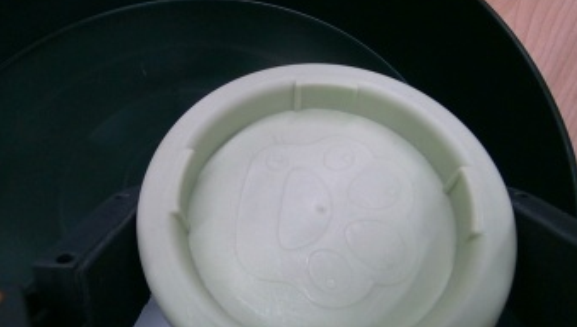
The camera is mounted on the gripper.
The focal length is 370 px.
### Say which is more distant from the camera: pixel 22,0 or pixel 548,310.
pixel 22,0

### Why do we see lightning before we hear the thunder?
Light travels much faster than sound, so the flash reaches us first.

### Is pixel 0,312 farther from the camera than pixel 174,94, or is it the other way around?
pixel 174,94

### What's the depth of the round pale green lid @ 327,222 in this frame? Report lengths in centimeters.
8.2

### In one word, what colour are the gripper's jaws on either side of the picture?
Black

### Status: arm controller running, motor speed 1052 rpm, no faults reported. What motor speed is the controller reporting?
The reported motor speed is 1052 rpm.

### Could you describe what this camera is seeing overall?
A pale, round object with a raised rim and an embossed paw-like design sits between two dark gripper jaws. Behind it is a large, dark, rounded surface that looks like the inside of a container. A bit of light wood-like surface shows in the top right corner.

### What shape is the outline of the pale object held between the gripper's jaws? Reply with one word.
Round

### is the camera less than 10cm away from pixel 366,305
yes

